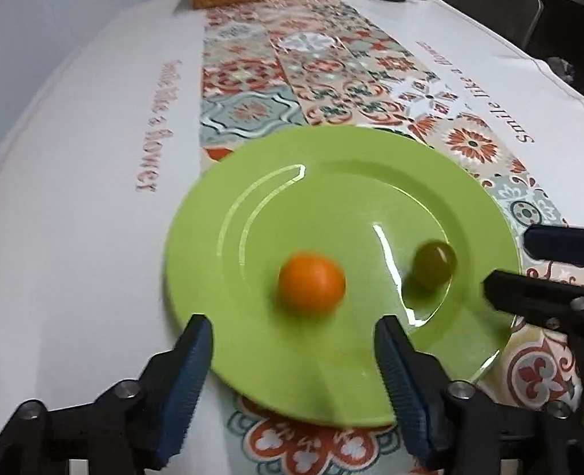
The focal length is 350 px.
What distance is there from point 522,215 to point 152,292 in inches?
10.99

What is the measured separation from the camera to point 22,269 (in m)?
0.218

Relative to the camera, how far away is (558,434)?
2.15 inches

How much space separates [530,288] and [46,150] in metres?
0.439

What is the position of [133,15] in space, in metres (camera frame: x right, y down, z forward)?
(-0.393, -0.547, 0.676)

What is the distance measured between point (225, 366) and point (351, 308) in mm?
77

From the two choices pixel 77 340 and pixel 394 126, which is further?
pixel 394 126

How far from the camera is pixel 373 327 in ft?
0.607

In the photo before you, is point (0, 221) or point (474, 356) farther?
point (0, 221)

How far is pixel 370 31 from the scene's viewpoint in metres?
0.493

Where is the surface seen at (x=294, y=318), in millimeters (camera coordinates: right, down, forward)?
(1, 44, 189)

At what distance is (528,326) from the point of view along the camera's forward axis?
7.13 inches

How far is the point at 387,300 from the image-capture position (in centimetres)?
19.5

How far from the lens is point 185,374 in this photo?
0.093m

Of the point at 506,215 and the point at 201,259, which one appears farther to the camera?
the point at 506,215

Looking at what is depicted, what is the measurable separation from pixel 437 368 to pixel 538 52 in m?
2.428

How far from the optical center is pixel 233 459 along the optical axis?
0.480 feet

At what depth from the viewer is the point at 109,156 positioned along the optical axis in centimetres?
29.8

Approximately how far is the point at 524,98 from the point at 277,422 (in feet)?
1.557

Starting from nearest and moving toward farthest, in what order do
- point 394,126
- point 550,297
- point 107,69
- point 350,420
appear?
point 550,297 < point 350,420 < point 394,126 < point 107,69

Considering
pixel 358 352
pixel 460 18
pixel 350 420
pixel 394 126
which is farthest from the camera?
pixel 460 18

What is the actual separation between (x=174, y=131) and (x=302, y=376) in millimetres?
258

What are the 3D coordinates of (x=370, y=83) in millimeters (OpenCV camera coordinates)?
(89, -175, 367)
